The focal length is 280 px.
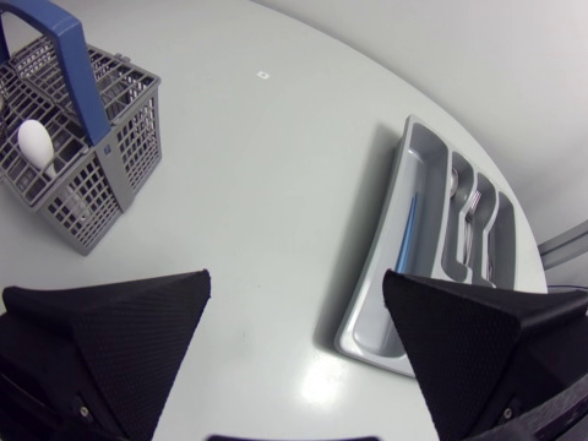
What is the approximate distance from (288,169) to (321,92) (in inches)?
7.16

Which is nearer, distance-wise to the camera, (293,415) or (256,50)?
(293,415)

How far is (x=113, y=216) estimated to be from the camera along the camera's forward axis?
236mm

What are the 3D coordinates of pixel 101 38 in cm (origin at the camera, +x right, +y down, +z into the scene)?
(-35.9, -32.7, 33.6)

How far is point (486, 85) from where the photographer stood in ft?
1.568

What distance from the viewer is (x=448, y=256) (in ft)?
1.183

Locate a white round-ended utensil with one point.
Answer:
[33,141]

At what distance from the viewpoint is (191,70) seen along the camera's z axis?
1.192 ft

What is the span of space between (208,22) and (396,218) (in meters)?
0.500

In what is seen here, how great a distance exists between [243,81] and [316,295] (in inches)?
12.78

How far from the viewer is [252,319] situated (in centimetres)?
25.9

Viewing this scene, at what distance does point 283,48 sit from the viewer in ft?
1.498

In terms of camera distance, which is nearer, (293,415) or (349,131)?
(293,415)

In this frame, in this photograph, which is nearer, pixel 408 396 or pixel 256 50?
pixel 408 396

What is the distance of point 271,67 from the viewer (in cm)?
41.9

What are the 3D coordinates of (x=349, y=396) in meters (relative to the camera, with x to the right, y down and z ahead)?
(0.058, 0.190, 0.253)

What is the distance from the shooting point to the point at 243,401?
222 mm

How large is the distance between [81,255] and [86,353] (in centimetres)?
25.8
